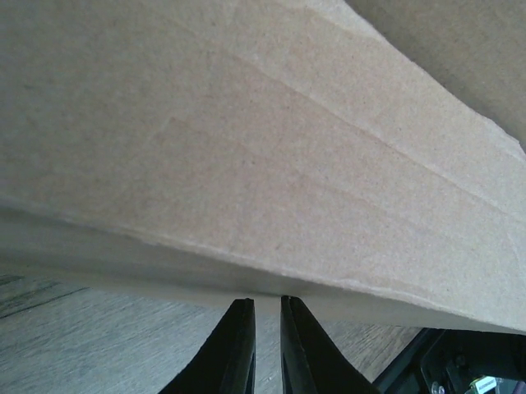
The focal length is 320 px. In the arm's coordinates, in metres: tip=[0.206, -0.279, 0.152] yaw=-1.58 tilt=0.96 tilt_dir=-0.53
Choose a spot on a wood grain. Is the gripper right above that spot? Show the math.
Wood grain: pixel (71, 338)
Going straight down, the gripper lands at: (140, 318)
Gap right in the image ≈ -0.037 m
Gap up in the image ≈ -0.011 m
Image right, in the arm's axes = (cos(yaw), sin(yaw)) = (cos(-1.58), sin(-1.58)) = (-0.009, -1.000)
Image up, in the arm's axes = (-sin(yaw), cos(yaw)) = (1.000, -0.009)
Move = gap right × image right + gap up × image up = -0.037 × (-0.009, -1.000) + (-0.011) × (1.000, -0.009) = (-0.011, 0.037) m
Goal = tip + move = (0.206, -0.279) + (-0.011, 0.037) = (0.195, -0.242) m
Length of the move = √((-0.011)² + 0.037²) = 0.039 m
Lined up (within 0.02 m)? 0.039 ≥ 0.02, so no
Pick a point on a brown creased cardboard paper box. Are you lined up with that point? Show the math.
Brown creased cardboard paper box: pixel (210, 152)
Going straight down, the gripper lands at: (140, 318)
Gap right in the image ≈ -0.029 m, after correcting for the viewing angle (in raw pixels, the point is right of the landing spot)
Gap up in the image ≈ 0.038 m
Image right, in the arm's axes = (cos(yaw), sin(yaw)) = (cos(-1.58), sin(-1.58)) = (-0.009, -1.000)
Image up, in the arm's axes = (-sin(yaw), cos(yaw)) = (1.000, -0.009)
Move = gap right × image right + gap up × image up = -0.029 × (-0.009, -1.000) + 0.038 × (1.000, -0.009) = (0.038, 0.029) m
Goal = tip + move = (0.206, -0.279) + (0.038, 0.029) = (0.244, -0.250) m
Length of the move = √(0.038² + 0.029²) = 0.048 m
Lined up (within 0.02 m)? 0.048 ≥ 0.02, so no
